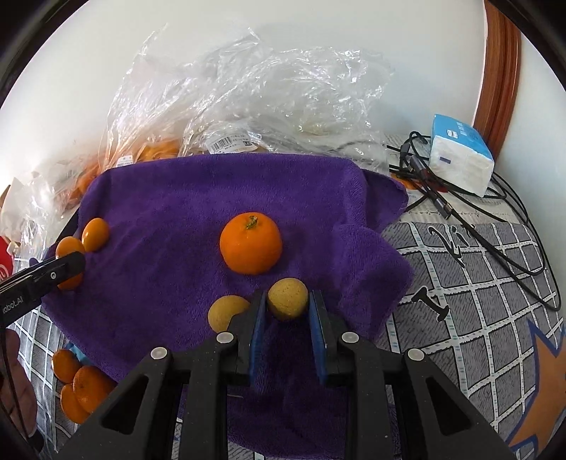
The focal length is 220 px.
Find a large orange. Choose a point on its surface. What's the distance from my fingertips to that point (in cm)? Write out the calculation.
Where the fingertips would meet: pixel (289, 301), depth ≈ 12.9 cm
Large orange: pixel (250, 240), depth ≈ 13.1 cm
Forward = object depth − fingertip depth = 13.1 − 12.9 = 0.2 cm
Right of the fingertips ≈ -2.3 cm
Down from the fingertips ≈ -3.7 cm
Straight-line distance = √(forward² + right² + down²) = √(0.2² + (-2.3)² + (-3.7)²) = 4.4 cm
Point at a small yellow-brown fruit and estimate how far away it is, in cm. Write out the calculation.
Pixel: (287, 296)
Edges: (273, 313), (303, 283)
Apparent size = √((303 − 273)² + (313 − 283)²) = 42 px
Actual size ≈ 2.3 cm
Distance = focal length × actual size ÷ apparent size = 220 × 2.3 ÷ 42 = 12.0 cm
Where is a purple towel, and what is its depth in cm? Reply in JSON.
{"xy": [148, 291], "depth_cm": 14.5}
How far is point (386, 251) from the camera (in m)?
0.11
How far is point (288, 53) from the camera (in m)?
0.18
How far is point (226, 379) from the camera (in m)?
0.06
